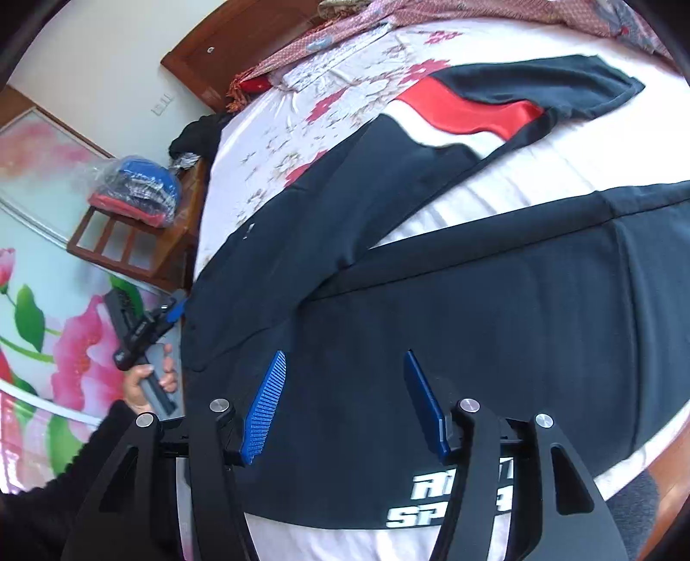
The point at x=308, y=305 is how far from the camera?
26.3 centimetres
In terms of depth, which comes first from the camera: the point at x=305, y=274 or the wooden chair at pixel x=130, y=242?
the point at x=305, y=274
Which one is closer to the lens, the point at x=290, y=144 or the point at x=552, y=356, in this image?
the point at x=552, y=356
